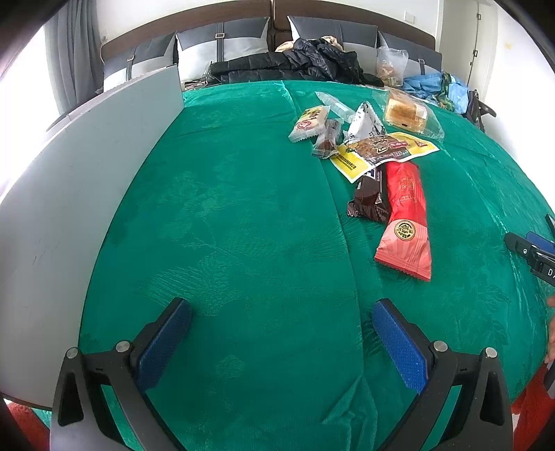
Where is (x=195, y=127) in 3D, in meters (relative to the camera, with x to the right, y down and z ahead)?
(-0.124, -0.163, 0.265)

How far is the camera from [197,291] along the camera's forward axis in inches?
4.60

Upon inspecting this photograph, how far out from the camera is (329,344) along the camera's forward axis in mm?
98

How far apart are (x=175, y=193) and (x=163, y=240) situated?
0.05 metres

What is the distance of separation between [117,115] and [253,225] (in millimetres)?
185

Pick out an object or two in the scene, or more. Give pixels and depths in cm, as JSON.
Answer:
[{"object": "dark brown packet", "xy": [369, 200], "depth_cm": 14.7}, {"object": "long red packet", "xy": [406, 222], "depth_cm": 12.0}, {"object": "yellow packet", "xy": [382, 151], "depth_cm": 16.5}, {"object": "green cloth", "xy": [243, 226], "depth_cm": 14.7}]

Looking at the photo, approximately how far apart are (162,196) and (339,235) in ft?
0.50

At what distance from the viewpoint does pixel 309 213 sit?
154mm

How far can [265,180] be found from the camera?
0.18 m

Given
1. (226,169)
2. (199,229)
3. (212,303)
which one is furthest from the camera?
(226,169)

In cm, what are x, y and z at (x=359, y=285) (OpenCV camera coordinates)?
(4.7, 2.8, 11.8)

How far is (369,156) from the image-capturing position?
16.8 cm

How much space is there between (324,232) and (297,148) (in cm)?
11.6

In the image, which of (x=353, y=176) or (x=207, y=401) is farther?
(x=353, y=176)

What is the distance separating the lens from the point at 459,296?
108 millimetres

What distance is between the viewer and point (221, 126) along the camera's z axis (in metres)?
0.26

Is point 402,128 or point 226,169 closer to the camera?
point 226,169

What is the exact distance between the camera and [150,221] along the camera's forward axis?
0.15 meters
